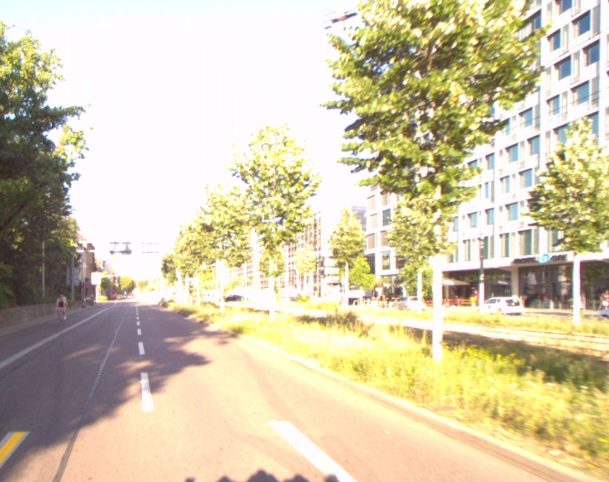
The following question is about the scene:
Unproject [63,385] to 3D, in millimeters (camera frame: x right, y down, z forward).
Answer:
(-4319, 2572, 8234)

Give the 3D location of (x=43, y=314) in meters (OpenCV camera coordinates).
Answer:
(-16.00, 4.36, 28.17)

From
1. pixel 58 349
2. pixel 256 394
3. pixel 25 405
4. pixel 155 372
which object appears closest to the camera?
pixel 25 405

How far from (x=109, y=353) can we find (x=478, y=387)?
9.17 metres

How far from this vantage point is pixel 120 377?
359 inches

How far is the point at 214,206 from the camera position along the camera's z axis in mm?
27970

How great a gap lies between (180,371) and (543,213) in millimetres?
16181

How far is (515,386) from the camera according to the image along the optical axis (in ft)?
26.0

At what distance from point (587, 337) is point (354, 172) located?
1285 centimetres

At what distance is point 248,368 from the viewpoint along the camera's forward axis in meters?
10.7

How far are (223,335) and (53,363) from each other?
25.5ft

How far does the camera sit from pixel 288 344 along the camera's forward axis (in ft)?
44.9

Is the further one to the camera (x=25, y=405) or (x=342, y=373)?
(x=342, y=373)

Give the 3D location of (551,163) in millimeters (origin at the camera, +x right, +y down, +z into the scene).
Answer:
(8442, -2648, 22441)

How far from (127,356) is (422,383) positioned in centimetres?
777

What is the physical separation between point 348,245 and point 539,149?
967 inches

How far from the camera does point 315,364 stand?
10.5 m

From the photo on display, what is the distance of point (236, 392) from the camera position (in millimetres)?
8142

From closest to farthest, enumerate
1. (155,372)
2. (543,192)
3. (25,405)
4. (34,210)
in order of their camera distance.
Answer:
1. (25,405)
2. (155,372)
3. (543,192)
4. (34,210)

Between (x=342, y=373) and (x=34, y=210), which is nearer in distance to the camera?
(x=342, y=373)

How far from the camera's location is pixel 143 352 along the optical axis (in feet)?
42.8

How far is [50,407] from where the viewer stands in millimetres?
6545
